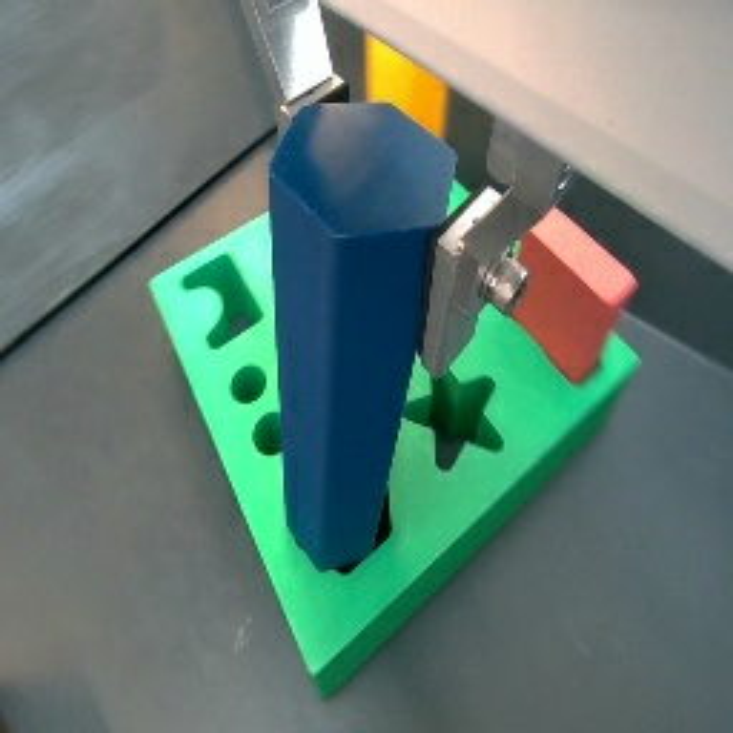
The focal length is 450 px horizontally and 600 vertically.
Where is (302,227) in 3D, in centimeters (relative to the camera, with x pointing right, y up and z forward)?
(-1.4, 2.6, 11.4)

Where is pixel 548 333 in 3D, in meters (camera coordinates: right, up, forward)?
(0.112, 0.015, 0.263)

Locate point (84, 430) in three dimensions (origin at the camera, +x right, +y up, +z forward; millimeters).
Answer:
(-196, -35, 317)

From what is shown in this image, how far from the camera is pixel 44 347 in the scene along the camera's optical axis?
1.165 feet

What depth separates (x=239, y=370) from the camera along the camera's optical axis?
274mm

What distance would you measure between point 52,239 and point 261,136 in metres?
0.21

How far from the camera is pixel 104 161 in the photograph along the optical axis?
0.40m

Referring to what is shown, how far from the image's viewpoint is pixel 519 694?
0.755ft

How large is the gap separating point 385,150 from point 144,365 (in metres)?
0.28

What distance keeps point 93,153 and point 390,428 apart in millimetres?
371

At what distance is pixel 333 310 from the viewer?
12.0cm

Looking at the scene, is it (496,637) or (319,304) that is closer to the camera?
(319,304)

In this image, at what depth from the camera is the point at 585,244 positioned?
24.0 cm

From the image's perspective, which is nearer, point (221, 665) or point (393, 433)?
point (393, 433)

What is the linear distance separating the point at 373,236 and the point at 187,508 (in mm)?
230

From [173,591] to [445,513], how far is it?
16.3cm

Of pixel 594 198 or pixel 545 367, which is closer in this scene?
pixel 545 367

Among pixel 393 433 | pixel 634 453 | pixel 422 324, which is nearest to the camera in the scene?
pixel 422 324

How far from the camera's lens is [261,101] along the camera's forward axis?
1.572ft

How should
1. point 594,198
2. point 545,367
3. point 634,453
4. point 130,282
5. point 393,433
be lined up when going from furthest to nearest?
1. point 130,282
2. point 594,198
3. point 634,453
4. point 545,367
5. point 393,433

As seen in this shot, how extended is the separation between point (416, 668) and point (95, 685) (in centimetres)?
17.4

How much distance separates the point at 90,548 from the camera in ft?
0.91

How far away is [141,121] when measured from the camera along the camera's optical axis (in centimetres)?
41.3
